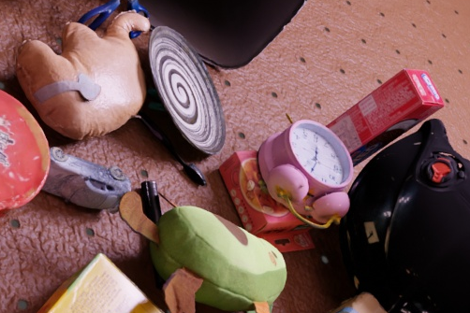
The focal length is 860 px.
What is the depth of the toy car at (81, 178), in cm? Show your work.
Edges: (50, 161), (131, 189)
Real span across the view ≈ 9.2 cm
Span in pixels = √((131 − 50)² + (189 − 161)²) = 86 px
Depth = focal length × real span / span in pixels = 860 × 9.2 / 86 = 92.0 cm
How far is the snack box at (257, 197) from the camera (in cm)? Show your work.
Edges: (230, 154), (298, 251)
Real span across the view ≈ 15.0 cm
Span in pixels = √((298 − 230)² + (251 − 154)²) = 118 px
Depth = focal length × real span / span in pixels = 860 × 15.0 / 118 = 109.3 cm
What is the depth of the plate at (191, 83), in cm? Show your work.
Edges: (160, 26), (212, 155)
Real span across the view ≈ 17.8 cm
Span in pixels = √((212 − 160)² + (155 − 26)²) = 139 px
Depth = focal length × real span / span in pixels = 860 × 17.8 / 139 = 110.1 cm
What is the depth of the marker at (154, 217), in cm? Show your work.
Edges: (143, 181), (161, 287)
Real span across the view ≈ 12.1 cm
Span in pixels = √((161 − 143)² + (287 − 181)²) = 108 px
Depth = focal length × real span / span in pixels = 860 × 12.1 / 108 = 96.4 cm
